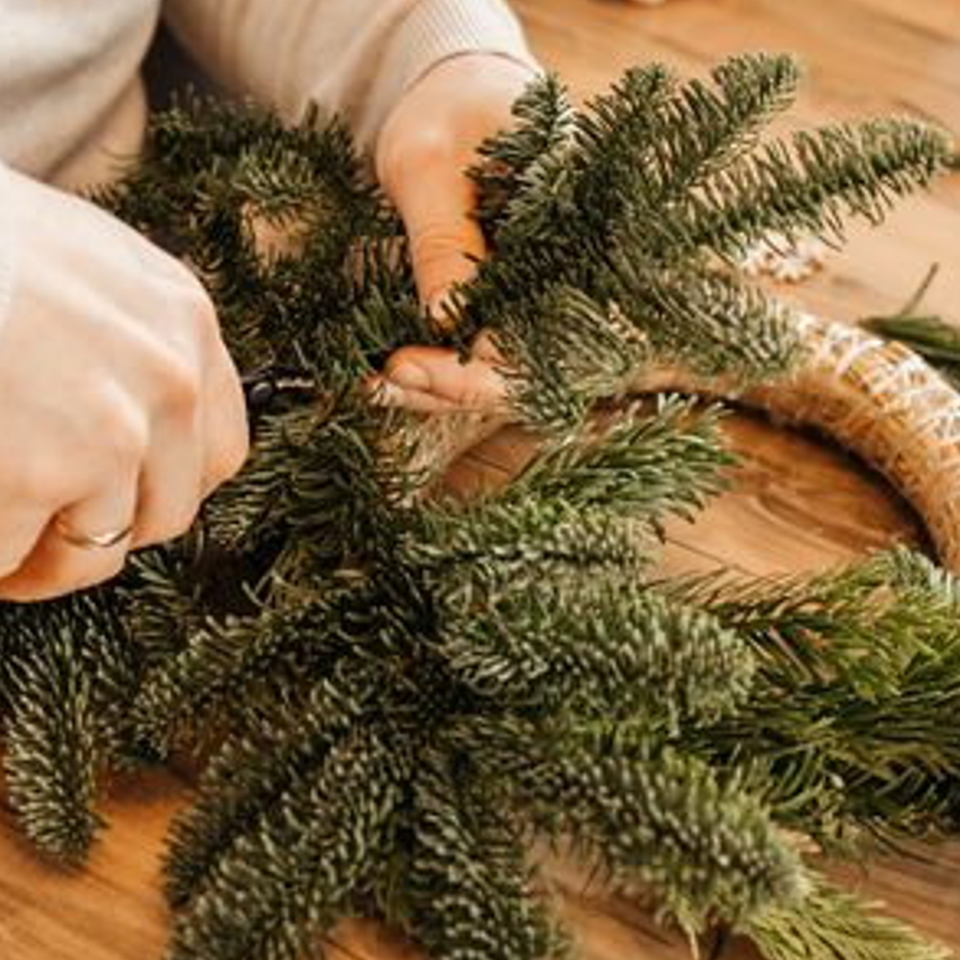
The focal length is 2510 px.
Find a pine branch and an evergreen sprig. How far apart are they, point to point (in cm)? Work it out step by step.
Pine branch: at (270, 915), depth: about 64.1 cm
Evergreen sprig: at (660, 227), depth: about 69.2 cm
Offset across the image: about 20.7 cm
Depth offset = 69.2 - 64.1 = 5.1 cm
Total distance = sqrt(offset across the image^2 + depth offset^2) = sqrt(20.7^2 + 5.1^2) = 21.3 cm
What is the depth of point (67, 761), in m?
0.69
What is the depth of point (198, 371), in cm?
68.4
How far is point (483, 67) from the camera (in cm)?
85.8
